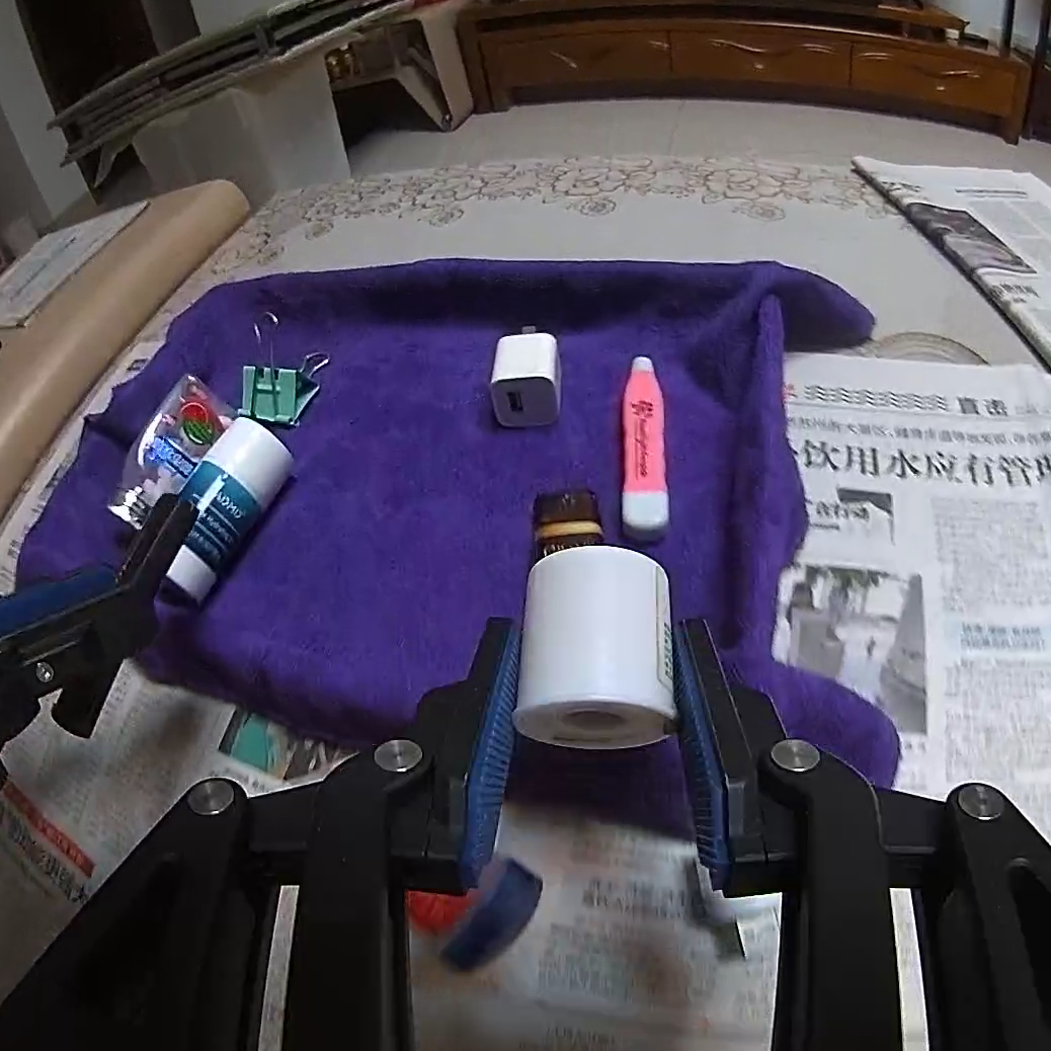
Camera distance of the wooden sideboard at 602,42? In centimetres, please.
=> About 158 centimetres.
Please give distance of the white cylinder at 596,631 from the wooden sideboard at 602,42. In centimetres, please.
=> About 202 centimetres.
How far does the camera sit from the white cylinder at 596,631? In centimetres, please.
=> About 10 centimetres.
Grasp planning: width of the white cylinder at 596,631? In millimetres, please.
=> About 26 millimetres.
